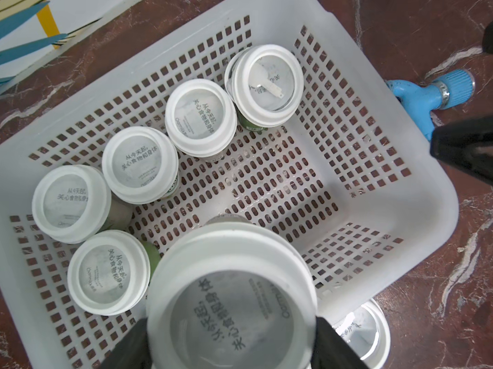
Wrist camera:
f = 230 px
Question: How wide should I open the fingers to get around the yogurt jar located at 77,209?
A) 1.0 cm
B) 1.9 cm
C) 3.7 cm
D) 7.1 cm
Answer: D) 7.1 cm

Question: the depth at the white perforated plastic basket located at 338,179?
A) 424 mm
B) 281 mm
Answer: B) 281 mm

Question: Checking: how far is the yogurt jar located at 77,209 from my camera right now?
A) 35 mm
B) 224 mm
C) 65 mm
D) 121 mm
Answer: B) 224 mm

